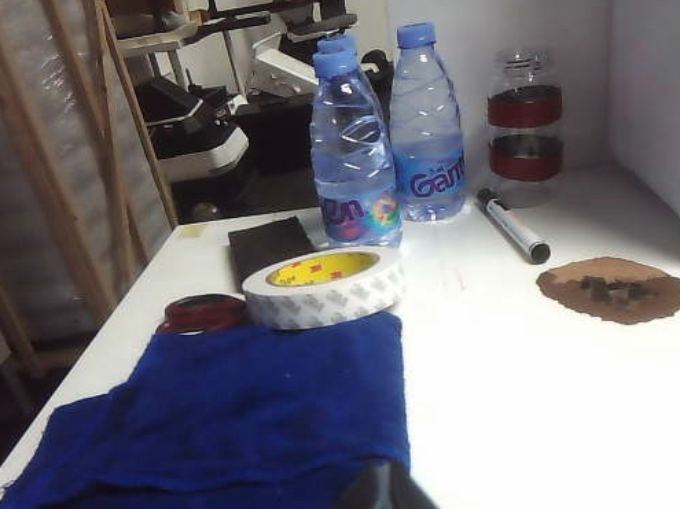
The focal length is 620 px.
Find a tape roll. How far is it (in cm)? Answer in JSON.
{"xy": [318, 290], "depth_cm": 40.7}
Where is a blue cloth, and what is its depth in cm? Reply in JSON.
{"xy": [168, 489], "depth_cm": 30.8}
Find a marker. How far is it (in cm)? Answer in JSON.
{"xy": [537, 250], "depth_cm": 48.3}
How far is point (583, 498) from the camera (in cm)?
29.3
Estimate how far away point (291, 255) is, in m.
0.539
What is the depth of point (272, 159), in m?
3.487
